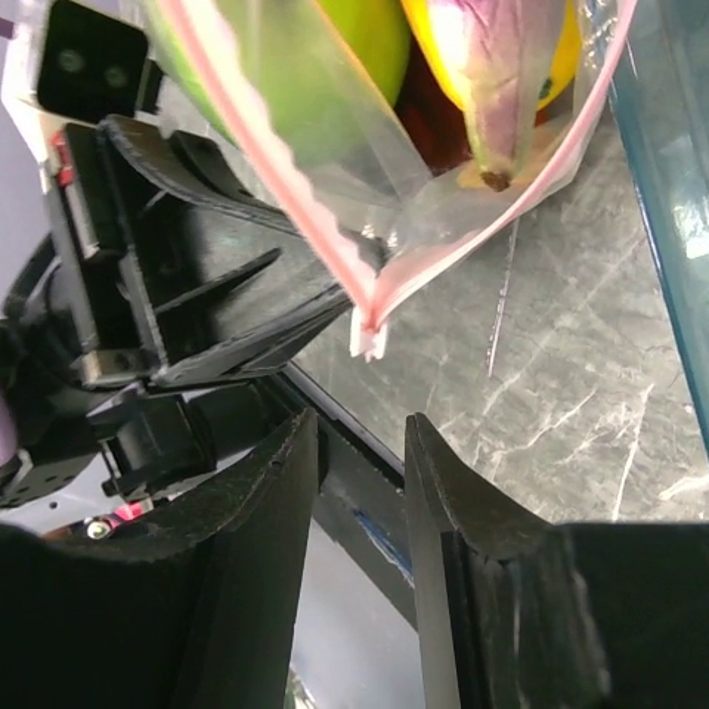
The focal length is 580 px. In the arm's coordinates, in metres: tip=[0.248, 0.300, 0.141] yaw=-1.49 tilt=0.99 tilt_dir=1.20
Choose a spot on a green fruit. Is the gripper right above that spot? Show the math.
Green fruit: pixel (372, 30)
Where the gripper would land: (644, 304)
Offset right in the image ≈ -0.062 m
Offset up in the image ≈ 0.089 m
Image right, in the arm's axes = (cos(yaw), sin(yaw)) = (cos(-1.49), sin(-1.49)) = (0.081, -0.997)
Image up, in the arm's axes = (-sin(yaw), cos(yaw)) = (0.997, 0.081)
Move = offset right * image right + offset up * image up = -0.062 * (0.081, -0.997) + 0.089 * (0.997, 0.081) = (0.084, 0.069) m
Goal = tip + move = (0.248, 0.300) + (0.084, 0.069) = (0.332, 0.369) m
Distance to move = sqrt(0.084^2 + 0.069^2) = 0.109 m
Lined up (within 0.02 m)? 0.109 >= 0.02, so no
